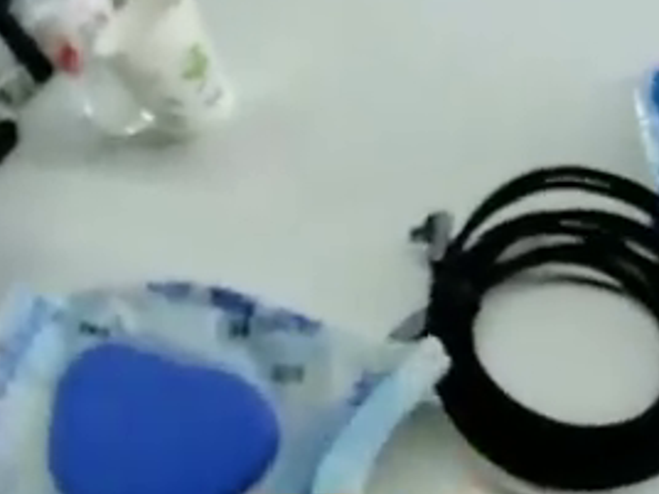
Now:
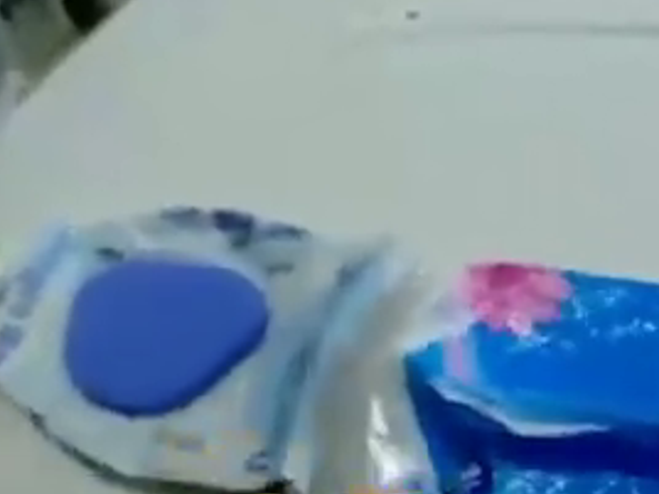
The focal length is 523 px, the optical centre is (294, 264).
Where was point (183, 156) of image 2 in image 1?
[374, 0]
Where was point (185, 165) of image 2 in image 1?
[381, 6]
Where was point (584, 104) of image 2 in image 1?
out of view
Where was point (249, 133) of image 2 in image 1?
out of view
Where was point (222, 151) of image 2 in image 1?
out of view
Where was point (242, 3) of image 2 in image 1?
out of view
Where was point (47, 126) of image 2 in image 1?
out of view
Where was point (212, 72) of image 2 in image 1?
out of view
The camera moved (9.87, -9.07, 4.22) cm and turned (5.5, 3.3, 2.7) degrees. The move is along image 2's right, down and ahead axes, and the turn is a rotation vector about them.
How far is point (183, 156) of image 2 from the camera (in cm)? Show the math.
In image 1: (374, 0)
Lens distortion: too large to triangulate
Depth by eye ≈ 31.5 cm
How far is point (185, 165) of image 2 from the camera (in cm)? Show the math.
In image 1: (381, 6)
Lens distortion: too large to triangulate
Depth by eye ≈ 30.5 cm
